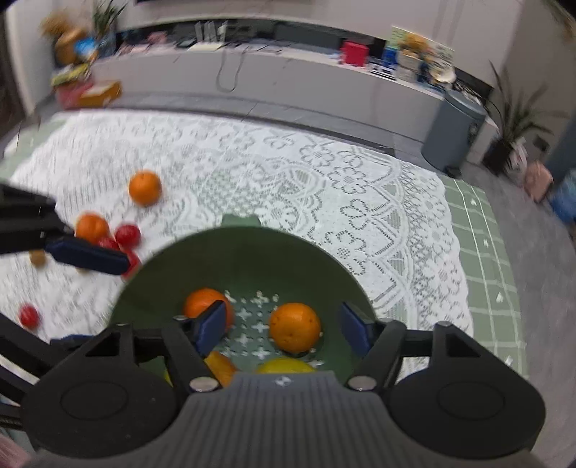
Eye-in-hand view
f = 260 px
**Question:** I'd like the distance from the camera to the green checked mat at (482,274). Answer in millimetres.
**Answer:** 309 mm

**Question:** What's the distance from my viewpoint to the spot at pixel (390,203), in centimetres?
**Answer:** 37.2 cm

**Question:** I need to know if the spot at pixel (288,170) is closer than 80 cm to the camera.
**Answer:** yes

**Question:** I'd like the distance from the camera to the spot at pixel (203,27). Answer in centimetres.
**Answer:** 122.6 cm

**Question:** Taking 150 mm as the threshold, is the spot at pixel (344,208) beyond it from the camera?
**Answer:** yes

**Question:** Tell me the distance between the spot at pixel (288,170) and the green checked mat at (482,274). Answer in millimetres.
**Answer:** 330 mm

